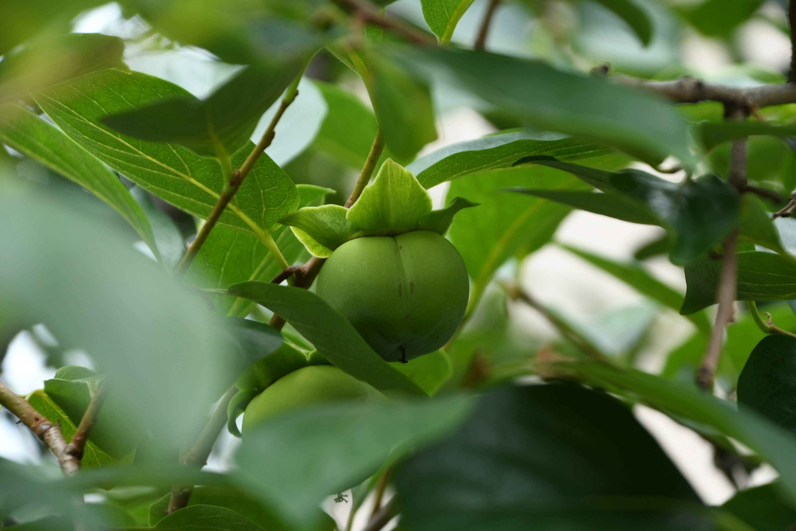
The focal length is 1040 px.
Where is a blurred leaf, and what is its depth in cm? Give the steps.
Pixel: (572, 103)
Edge pixels: (424, 52), (687, 143)
Apparent size = sqrt((687 - 424)**2 + (143 - 52)**2) = 278 px
True size ~ 6.4 cm
Distance from the camera = focal length * true size / apparent size = 1040 * 6.4 / 278 = 23.9 cm
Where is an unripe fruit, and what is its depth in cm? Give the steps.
Pixel: (398, 291)
Edge pixels: (320, 272), (465, 307)
Apparent size = sqrt((465 - 320)**2 + (307 - 272)**2) = 149 px
True size ~ 4.6 cm
Distance from the camera = focal length * true size / apparent size = 1040 * 4.6 / 149 = 32.1 cm
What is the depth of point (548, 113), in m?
0.23
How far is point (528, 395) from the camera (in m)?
0.28
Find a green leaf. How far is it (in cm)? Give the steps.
Pixel: (161, 157)
Edge pixels: (52, 88), (283, 215)
Apparent size = sqrt((283 - 52)**2 + (215 - 88)**2) = 264 px
True size ~ 8.5 cm
Distance from the camera = focal length * true size / apparent size = 1040 * 8.5 / 264 = 33.5 cm
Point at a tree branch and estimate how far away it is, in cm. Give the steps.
Pixel: (238, 178)
Edge pixels: (177, 275), (303, 70)
Apparent size = sqrt((303 - 177)**2 + (275 - 70)**2) = 241 px
True size ~ 7.4 cm
Distance from the camera = focal length * true size / apparent size = 1040 * 7.4 / 241 = 31.9 cm
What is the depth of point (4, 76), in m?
0.29
